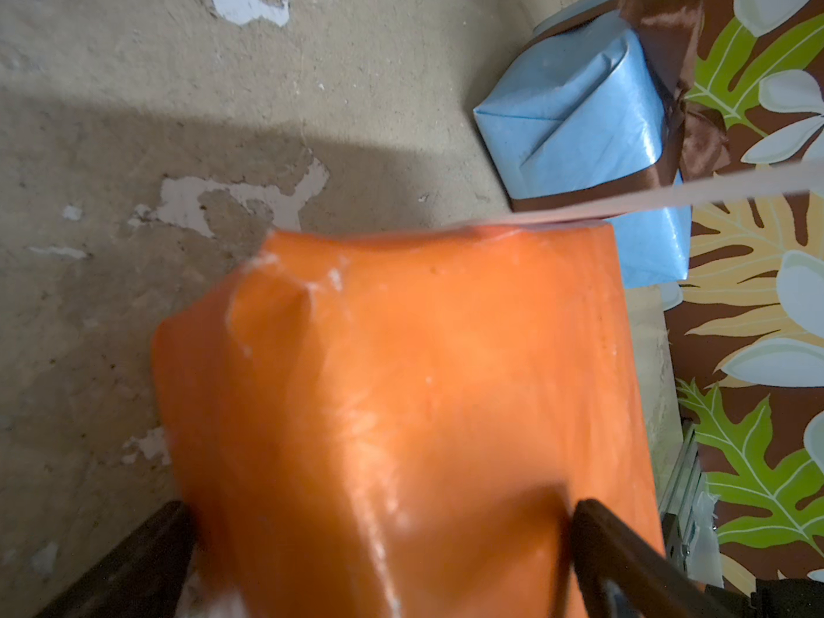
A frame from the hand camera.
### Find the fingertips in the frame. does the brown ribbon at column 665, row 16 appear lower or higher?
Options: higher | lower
higher

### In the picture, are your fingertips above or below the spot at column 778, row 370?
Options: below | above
below

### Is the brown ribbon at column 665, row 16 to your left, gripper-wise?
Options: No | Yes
No

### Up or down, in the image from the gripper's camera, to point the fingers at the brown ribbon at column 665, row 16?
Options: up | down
up

